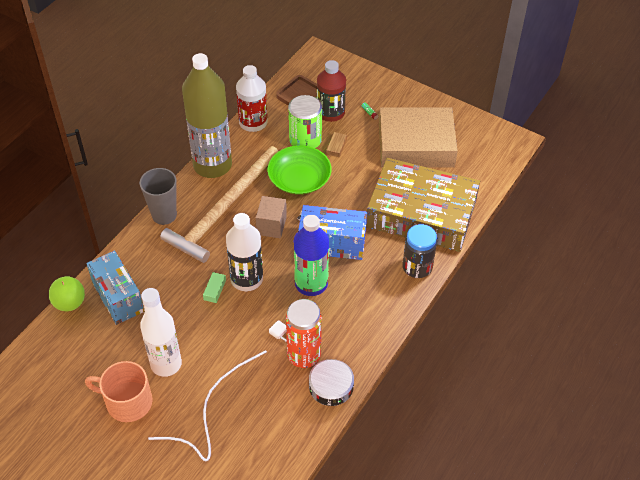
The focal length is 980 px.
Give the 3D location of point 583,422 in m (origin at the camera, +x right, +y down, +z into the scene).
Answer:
(0.739, 0.512, 2.741)

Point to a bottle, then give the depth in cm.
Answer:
(207, 120), 202.8 cm

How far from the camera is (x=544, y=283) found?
3.031m

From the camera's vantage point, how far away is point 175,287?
1.990 m

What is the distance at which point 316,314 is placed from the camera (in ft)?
5.818

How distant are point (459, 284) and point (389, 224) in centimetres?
102.8

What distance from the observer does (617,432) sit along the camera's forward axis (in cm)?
272.3

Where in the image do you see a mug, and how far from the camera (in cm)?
(124, 391), 183.9 cm

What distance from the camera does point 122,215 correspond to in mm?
3186

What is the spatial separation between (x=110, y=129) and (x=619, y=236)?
176.0cm

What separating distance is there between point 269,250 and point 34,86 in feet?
4.354

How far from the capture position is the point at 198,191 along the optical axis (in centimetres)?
214.6

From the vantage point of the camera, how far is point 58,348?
1900 millimetres

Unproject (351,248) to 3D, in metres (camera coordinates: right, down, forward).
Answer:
(0.065, 0.017, 2.007)

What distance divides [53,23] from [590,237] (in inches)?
84.98

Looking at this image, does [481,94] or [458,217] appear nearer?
[458,217]

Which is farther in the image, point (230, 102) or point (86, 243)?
point (230, 102)

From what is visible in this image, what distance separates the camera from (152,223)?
2.091 meters

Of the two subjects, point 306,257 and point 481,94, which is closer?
point 306,257
